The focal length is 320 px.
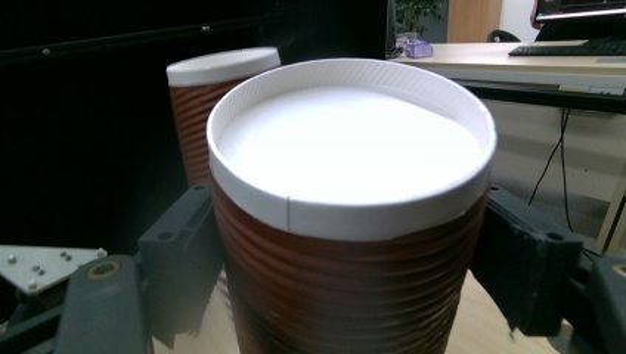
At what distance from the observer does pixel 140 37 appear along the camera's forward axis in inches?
47.86

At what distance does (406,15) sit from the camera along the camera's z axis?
186.69 inches

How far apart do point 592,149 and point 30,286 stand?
5.225ft

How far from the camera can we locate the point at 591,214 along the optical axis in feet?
4.272

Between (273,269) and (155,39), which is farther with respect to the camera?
(155,39)

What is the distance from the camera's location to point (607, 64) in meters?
1.097

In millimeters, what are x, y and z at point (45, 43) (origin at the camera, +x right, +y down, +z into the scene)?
(-891, -444, 1062)

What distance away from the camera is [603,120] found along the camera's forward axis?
1142mm

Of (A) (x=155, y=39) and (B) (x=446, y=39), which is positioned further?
(B) (x=446, y=39)

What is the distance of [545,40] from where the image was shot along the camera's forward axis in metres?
1.566

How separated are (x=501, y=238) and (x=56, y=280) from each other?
0.325 metres

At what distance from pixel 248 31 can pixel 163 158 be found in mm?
694

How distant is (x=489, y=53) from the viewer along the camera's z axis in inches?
61.30

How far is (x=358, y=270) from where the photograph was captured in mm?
61

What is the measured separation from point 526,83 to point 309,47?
923 mm

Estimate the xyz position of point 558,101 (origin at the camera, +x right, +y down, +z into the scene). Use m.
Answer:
(0.677, -0.208, 0.875)

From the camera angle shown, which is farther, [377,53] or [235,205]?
[377,53]
